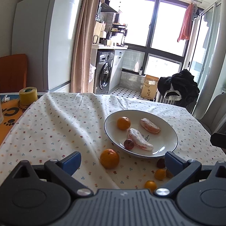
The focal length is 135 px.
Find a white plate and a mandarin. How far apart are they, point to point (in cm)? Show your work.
White plate: pixel (168, 135), depth ≈ 39.2 cm
Mandarin: pixel (109, 158), depth ≈ 27.2 cm
Offset across the image ≈ 16.9 cm
Depth offset = 39.2 − 27.2 = 12.0 cm
Distance = √(offset across the image² + depth offset²) = √(16.9² + 12.0²) = 20.7 cm
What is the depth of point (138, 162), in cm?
31.5
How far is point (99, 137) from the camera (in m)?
0.37
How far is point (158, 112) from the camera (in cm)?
57.1
